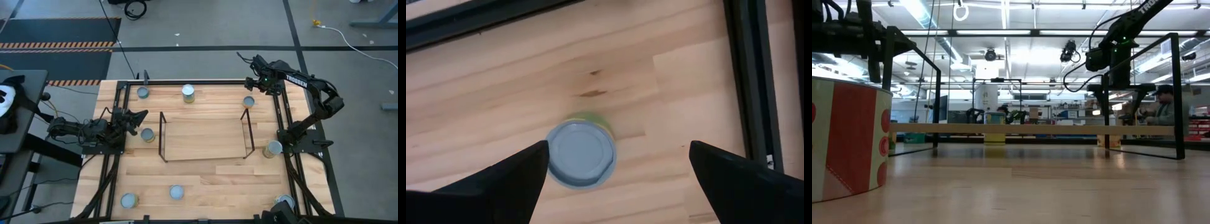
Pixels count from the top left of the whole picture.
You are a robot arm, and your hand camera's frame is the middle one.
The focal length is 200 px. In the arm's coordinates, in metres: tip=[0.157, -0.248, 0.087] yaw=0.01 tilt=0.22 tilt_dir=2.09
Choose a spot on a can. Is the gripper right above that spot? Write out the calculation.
Can: at (581, 154)
Going straight down, the gripper lands at: (623, 115)
Error right in the picture ≈ -0.038 m
Error up in the picture ≈ -0.032 m
Picture right, in the arm's axes = (cos(yaw), sin(yaw)) = (cos(0.01), sin(0.01)) = (1.000, 0.010)
Picture up, in the arm's axes = (-sin(yaw), cos(yaw)) = (-0.010, 1.000)
Move = error right · picture right + error up · picture up = -0.038 · (1.000, 0.010) + (-0.032) · (-0.010, 1.000) = (-0.038, -0.032) m
Target = tip + move = (0.157, -0.248) + (-0.038, -0.032) = (0.119, -0.280) m
Distance to move = √((-0.038)² + (-0.032)²) = 0.050 m
Lined up (within 0.02 m)? 0.050 ≥ 0.02, so no
